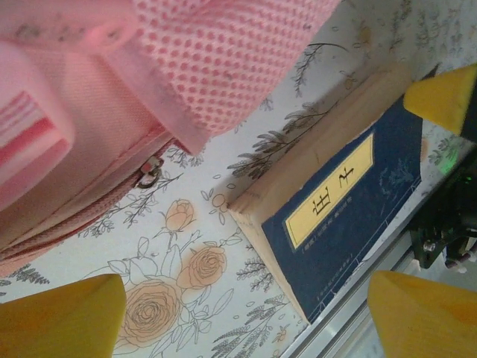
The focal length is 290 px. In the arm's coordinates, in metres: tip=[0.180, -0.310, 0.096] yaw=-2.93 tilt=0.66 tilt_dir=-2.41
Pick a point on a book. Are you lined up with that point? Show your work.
Book: pixel (349, 201)
Going straight down, the gripper lands at: (163, 225)
Gap right in the image ~ 0.133 m
Gap up in the image ~ 0.000 m
Image right, in the arm's axes = (cos(yaw), sin(yaw)) = (cos(-2.93), sin(-2.93)) = (-0.978, -0.210)
Image up, in the arm's axes = (-sin(yaw), cos(yaw)) = (0.210, -0.978)
Move = gap right * image right + gap up * image up = 0.133 * (-0.978, -0.210) + 0.000 * (0.210, -0.978) = (-0.130, -0.028) m
Goal = tip + move = (0.180, -0.310) + (-0.130, -0.028) = (0.050, -0.338) m
Distance to move = sqrt((-0.130)**2 + (-0.028)**2) = 0.133 m
Lined up (within 0.02 m)? 0.133 >= 0.02, so no
